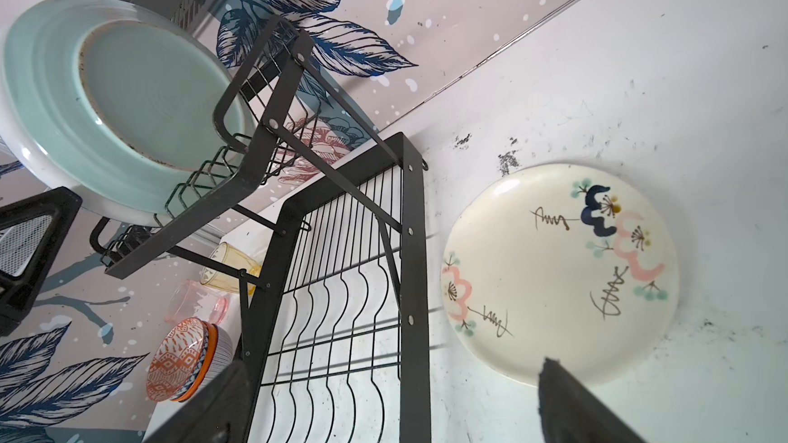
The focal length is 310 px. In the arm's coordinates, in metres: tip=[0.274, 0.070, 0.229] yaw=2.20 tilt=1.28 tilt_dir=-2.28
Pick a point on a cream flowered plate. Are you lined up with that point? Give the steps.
Cream flowered plate: pixel (561, 278)
Going straight down, the gripper lands at: (572, 442)
Error right in the image ≈ 0.035 m, ignoring height (the point only appears left of the landing spot because of the viewpoint)
Error up in the image ≈ 0.109 m
Image right, in the arm's axes = (cos(yaw), sin(yaw)) = (cos(2.20), sin(2.20)) = (-0.589, 0.808)
Image up, in the arm's axes = (-sin(yaw), cos(yaw)) = (-0.808, -0.589)
Move = error right × image right + error up × image up = 0.035 × (-0.589, 0.808) + 0.109 × (-0.808, -0.589) = (-0.109, -0.036) m
New position = tip + move = (0.274, 0.070) + (-0.109, -0.036) = (0.165, 0.034) m
Length of the move = √((-0.109)² + (-0.036)²) = 0.115 m
Lined up (within 0.02 m)? 0.115 ≥ 0.02, so no
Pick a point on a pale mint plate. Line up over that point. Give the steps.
Pale mint plate: pixel (103, 88)
Going straight down, the gripper lands at: (572, 442)
Error right in the image ≈ -0.183 m
Error up in the image ≈ 0.194 m
Image right, in the arm's axes = (cos(yaw), sin(yaw)) = (cos(2.20), sin(2.20)) = (-0.589, 0.808)
Image up, in the arm's axes = (-sin(yaw), cos(yaw)) = (-0.808, -0.589)
Move = error right × image right + error up × image up = -0.183 × (-0.589, 0.808) + 0.194 × (-0.808, -0.589) = (-0.049, -0.262) m
New position = tip + move = (0.274, 0.070) + (-0.049, -0.262) = (0.225, -0.192) m
Length of the move = √((-0.049)² + (-0.262)²) = 0.267 m
Lined up already (within 0.02 m)? 0.267 ≥ 0.02, so no
